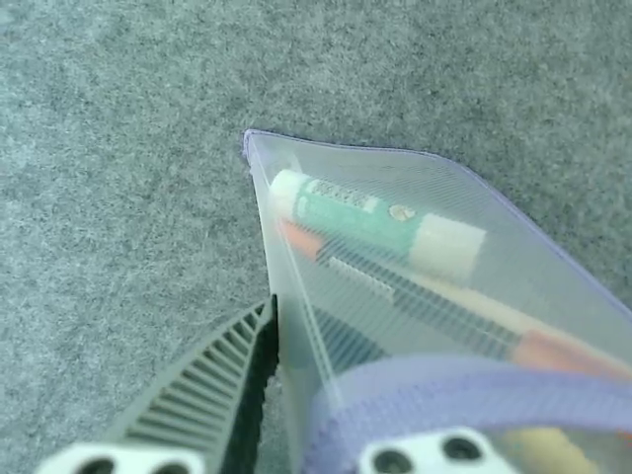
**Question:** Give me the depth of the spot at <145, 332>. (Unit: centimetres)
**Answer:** 25.4 centimetres.

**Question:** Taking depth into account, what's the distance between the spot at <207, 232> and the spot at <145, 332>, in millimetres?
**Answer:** 66 millimetres.

